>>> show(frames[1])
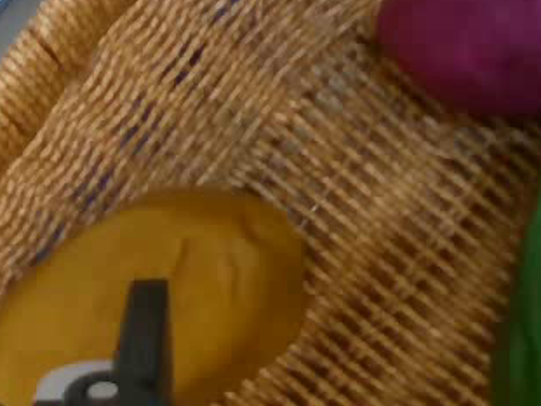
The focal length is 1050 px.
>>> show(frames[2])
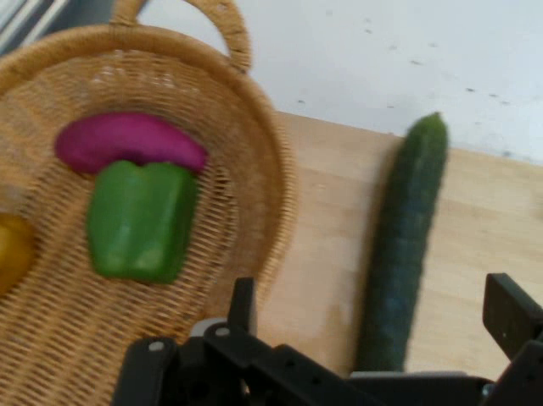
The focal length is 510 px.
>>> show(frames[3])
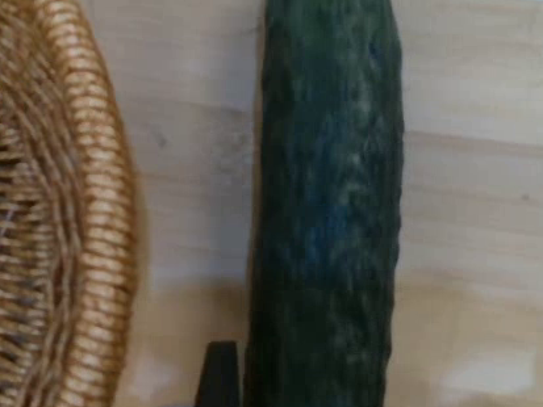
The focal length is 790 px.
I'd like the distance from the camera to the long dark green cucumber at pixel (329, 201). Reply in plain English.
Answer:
About 18.7 cm from the camera.
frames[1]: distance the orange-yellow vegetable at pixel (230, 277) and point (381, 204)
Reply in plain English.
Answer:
I get 6.8 cm.
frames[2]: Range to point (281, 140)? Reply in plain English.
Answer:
The camera is 34.0 cm from point (281, 140).
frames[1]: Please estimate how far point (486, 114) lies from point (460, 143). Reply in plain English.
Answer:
About 2.0 cm.
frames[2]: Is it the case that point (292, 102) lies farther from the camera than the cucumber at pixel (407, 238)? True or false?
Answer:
true
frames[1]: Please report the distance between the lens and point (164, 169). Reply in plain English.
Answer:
Estimated at 30.5 cm.
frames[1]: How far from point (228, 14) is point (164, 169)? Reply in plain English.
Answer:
About 4.9 cm apart.
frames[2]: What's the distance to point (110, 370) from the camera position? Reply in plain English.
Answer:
Somewhere near 36.8 cm.
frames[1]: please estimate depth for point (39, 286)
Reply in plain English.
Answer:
Close to 26.1 cm.
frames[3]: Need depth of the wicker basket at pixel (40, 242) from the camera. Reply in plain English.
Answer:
Maybe 24.3 cm.
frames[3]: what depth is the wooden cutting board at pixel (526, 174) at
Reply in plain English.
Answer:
23.4 cm or so.
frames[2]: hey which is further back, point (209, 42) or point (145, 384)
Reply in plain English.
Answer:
Probably point (209, 42).
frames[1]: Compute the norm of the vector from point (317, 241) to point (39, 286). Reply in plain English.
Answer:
Around 8.7 cm.
